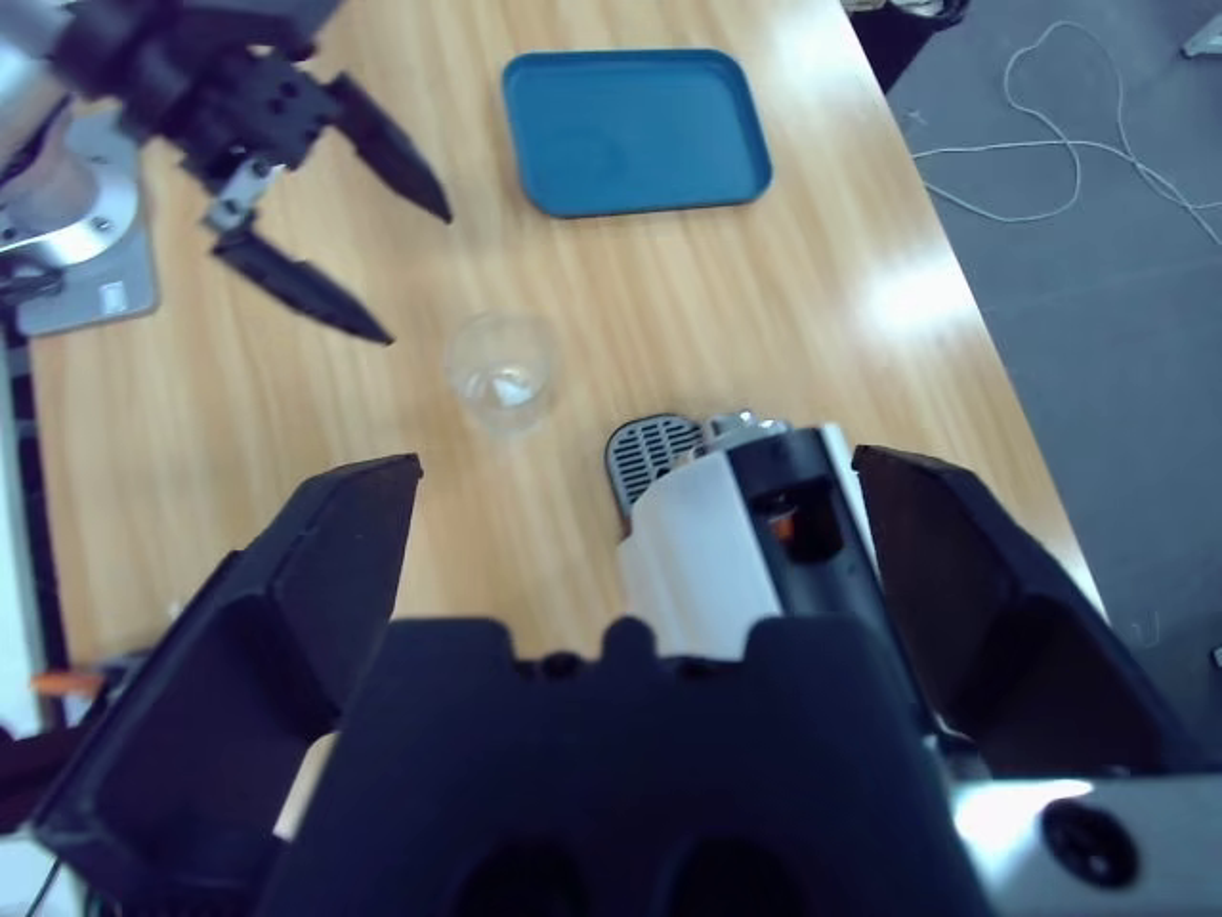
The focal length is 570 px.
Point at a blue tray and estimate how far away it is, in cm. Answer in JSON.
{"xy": [621, 132], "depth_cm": 52.9}
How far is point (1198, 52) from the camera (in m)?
1.899
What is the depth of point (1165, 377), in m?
1.536
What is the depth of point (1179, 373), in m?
1.549
